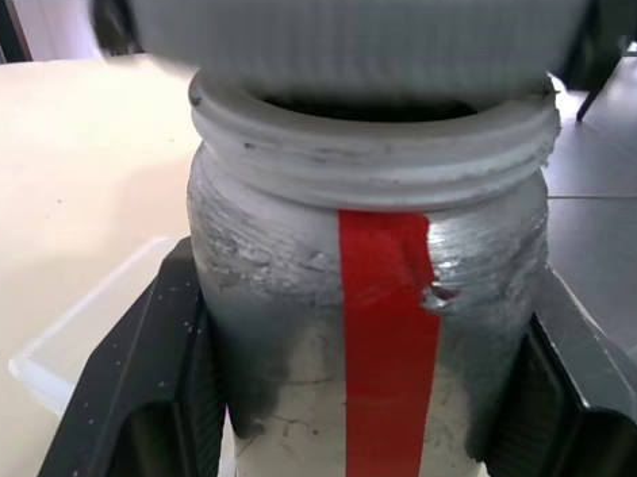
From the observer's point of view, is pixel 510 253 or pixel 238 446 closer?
pixel 510 253

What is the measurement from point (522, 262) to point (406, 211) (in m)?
0.017

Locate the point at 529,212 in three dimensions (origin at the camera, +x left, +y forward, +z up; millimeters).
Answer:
(-24, 62, 3)

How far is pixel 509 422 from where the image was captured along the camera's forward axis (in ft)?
0.240

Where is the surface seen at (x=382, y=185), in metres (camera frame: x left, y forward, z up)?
(-0.006, 0.053, 0.005)

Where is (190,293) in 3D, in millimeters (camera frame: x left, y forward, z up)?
(17, 71, -7)

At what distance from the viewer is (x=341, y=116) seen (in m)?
0.055

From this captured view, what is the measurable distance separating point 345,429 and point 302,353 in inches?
0.50

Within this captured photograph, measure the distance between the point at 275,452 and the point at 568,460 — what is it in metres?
0.037

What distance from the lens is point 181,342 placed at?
0.211 ft

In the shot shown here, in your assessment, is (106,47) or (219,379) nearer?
(106,47)

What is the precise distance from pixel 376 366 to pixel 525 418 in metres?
0.023

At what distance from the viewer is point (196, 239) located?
0.216 feet

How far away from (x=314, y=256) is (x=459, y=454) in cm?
3.7

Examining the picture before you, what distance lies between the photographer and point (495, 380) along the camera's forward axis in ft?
0.221

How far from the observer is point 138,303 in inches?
2.79

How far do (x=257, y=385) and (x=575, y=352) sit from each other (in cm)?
3.9

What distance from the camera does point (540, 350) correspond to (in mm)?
66

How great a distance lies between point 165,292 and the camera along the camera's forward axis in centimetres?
7.2

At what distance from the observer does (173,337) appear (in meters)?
0.065

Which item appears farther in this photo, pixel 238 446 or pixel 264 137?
pixel 238 446
